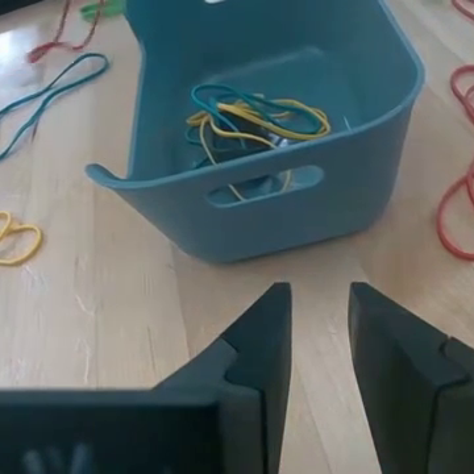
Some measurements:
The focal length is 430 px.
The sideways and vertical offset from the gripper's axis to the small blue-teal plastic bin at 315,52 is 1.2 centimeters to the right and 7.4 centimeters up.
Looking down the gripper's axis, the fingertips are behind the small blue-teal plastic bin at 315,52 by 25.0 centimeters.
